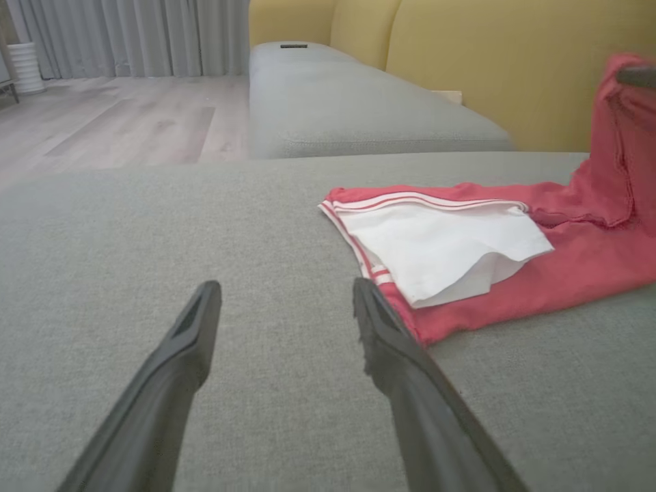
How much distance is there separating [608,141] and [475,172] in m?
0.13

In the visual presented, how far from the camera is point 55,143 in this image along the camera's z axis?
1.53m

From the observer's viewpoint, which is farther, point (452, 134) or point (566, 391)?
point (452, 134)

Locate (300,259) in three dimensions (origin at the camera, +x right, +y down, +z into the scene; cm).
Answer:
(-2.2, 1.1, 26.6)

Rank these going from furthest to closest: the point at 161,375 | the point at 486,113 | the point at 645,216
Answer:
the point at 486,113 → the point at 645,216 → the point at 161,375

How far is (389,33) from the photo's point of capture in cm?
158.6

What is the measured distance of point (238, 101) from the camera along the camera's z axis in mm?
2433

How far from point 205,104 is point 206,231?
7.817 ft

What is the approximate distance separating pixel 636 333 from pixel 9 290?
45.0 cm

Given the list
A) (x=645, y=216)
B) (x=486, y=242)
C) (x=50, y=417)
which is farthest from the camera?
(x=645, y=216)

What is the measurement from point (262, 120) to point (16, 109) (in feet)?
7.95

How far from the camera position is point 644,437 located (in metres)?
0.19

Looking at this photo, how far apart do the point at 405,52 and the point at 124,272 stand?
1510mm

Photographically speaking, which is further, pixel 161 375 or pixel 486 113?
pixel 486 113

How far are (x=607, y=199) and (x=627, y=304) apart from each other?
11.5 cm

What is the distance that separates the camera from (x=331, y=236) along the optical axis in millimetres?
295

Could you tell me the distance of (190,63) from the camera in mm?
3300

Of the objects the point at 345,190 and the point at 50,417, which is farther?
the point at 345,190

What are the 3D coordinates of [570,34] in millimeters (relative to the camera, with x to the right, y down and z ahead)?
(476, -416, 707)

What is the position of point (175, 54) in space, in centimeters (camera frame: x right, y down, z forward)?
(-153.1, -194.0, 322.6)

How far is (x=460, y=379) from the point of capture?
0.660 ft

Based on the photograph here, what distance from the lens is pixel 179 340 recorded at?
2.89 inches

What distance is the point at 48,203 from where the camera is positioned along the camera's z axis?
327 mm
